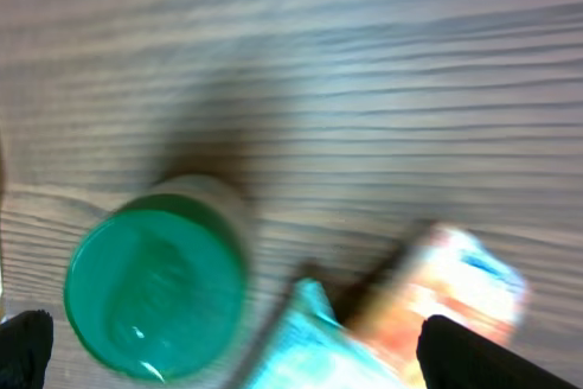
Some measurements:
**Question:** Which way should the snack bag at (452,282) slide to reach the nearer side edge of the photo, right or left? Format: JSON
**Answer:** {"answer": "right"}

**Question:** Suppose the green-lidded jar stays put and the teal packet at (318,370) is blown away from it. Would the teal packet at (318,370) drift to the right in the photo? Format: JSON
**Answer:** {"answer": "yes"}

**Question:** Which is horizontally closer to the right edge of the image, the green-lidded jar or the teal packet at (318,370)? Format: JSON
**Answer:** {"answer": "the teal packet"}

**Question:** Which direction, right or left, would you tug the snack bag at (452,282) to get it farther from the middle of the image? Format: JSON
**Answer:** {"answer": "right"}

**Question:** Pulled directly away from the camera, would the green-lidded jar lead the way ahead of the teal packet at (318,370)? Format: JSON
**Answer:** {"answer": "no"}

